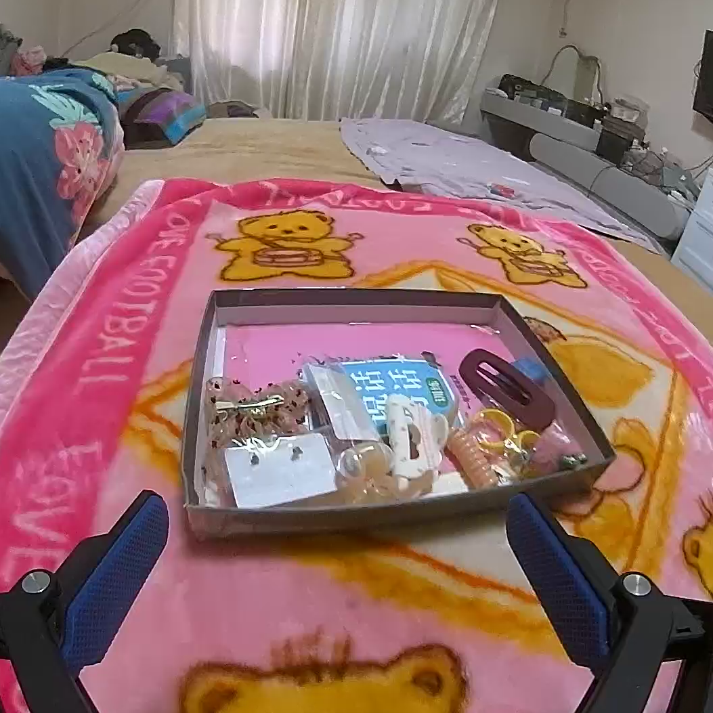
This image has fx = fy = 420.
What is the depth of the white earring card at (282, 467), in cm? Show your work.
True size ≈ 6.5 cm
Endpoints: (228, 479), (331, 458)
Size in the image = sqrt((331 - 228)^2 + (479 - 458)^2) = 105 px
Distance = focal length * true size / size in the image = 420 * 6.5 / 105 = 26.0 cm
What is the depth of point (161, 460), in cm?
27.4
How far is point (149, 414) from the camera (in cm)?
30.4
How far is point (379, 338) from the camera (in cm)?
39.8
